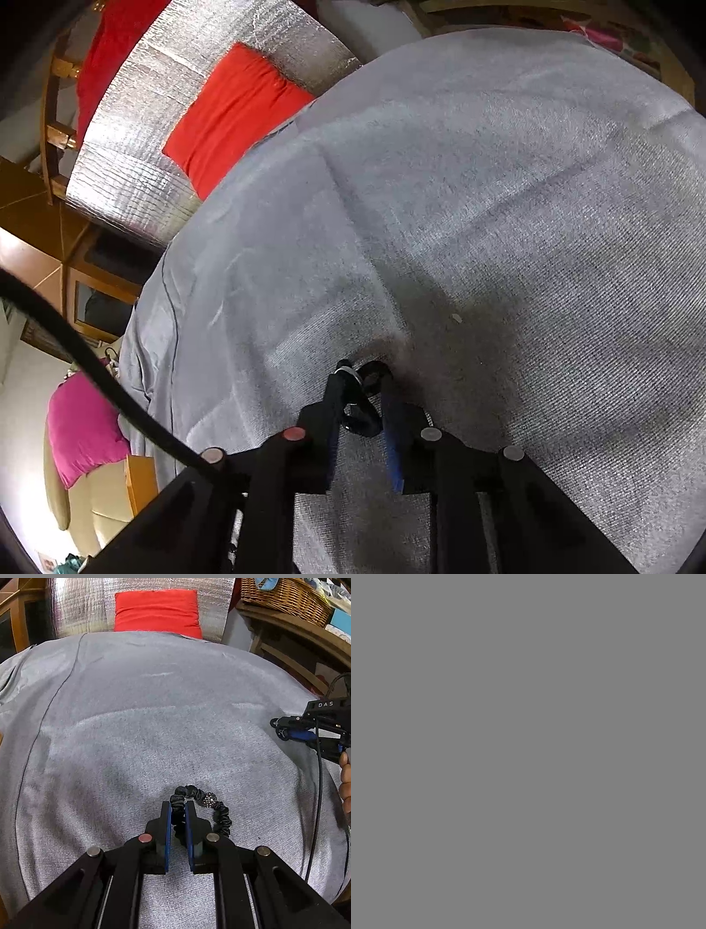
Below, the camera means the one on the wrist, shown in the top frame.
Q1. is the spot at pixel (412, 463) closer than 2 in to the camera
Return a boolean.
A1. false

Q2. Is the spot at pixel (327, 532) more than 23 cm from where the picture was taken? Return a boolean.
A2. false

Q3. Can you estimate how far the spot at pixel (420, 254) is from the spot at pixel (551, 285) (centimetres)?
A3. ~7.0 cm

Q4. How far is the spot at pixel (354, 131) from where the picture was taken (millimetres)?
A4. ~222 mm

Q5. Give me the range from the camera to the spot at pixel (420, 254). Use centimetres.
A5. ~13.9 cm

